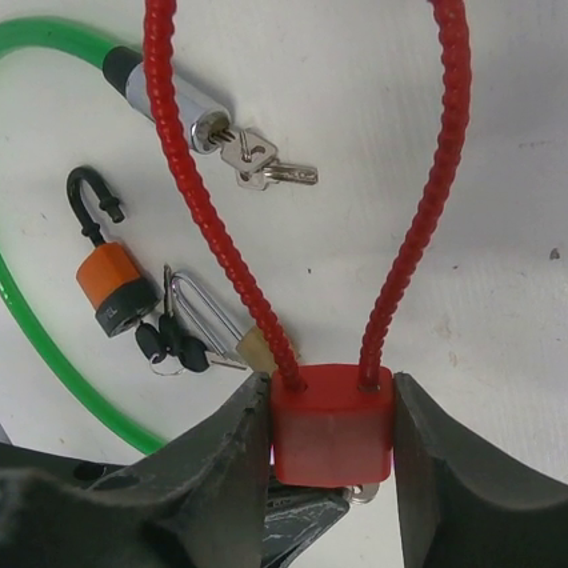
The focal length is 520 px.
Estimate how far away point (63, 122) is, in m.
0.27
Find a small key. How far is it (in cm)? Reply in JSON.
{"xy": [250, 152], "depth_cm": 20.7}
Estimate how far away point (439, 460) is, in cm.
8.5
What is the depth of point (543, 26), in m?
0.14
